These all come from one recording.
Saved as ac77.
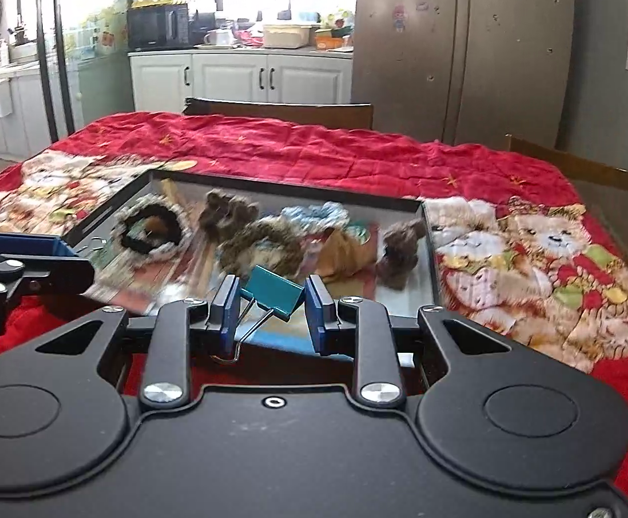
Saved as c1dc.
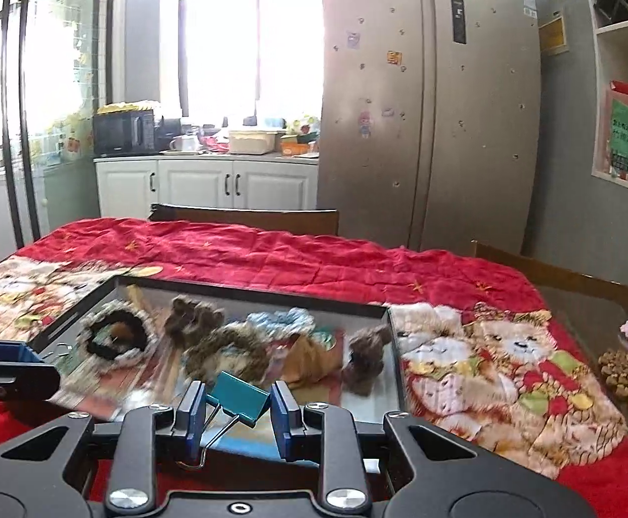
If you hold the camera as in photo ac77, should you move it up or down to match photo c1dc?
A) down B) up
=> B
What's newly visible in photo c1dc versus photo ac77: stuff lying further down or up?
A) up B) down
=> A
